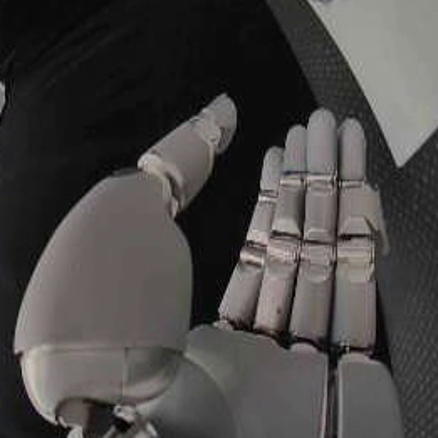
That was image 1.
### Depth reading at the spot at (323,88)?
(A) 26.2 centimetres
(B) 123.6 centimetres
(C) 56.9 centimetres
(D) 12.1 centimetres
A

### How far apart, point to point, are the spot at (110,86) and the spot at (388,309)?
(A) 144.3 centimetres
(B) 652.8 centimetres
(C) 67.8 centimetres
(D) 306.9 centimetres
A

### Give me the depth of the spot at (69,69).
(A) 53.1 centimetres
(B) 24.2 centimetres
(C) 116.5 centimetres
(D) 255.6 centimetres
C

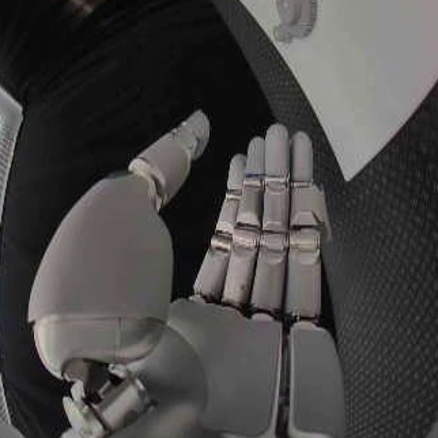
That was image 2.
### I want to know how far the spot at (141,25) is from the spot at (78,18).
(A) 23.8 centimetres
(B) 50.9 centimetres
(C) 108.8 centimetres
B

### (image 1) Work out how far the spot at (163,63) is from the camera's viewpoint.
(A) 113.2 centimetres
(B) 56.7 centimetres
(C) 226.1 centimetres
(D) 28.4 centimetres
A

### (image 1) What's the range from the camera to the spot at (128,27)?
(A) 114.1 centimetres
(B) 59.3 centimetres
A

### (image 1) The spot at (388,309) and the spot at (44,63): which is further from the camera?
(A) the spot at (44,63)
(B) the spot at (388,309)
A

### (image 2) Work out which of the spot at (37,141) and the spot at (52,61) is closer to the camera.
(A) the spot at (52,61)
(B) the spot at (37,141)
A

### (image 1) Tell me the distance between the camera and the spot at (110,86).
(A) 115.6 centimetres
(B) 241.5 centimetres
A

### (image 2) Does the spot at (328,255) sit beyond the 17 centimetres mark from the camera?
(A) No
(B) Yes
B

